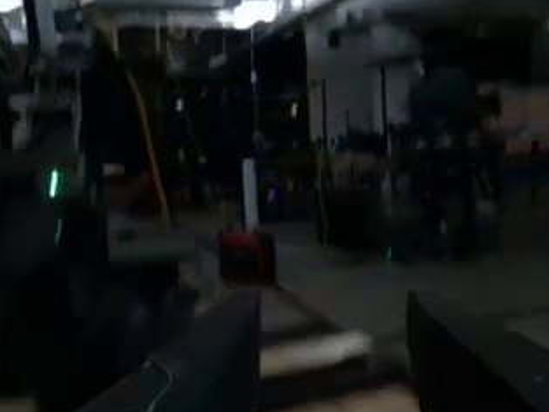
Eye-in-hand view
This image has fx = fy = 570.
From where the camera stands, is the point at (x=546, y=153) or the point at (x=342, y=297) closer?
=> point at (x=342, y=297)
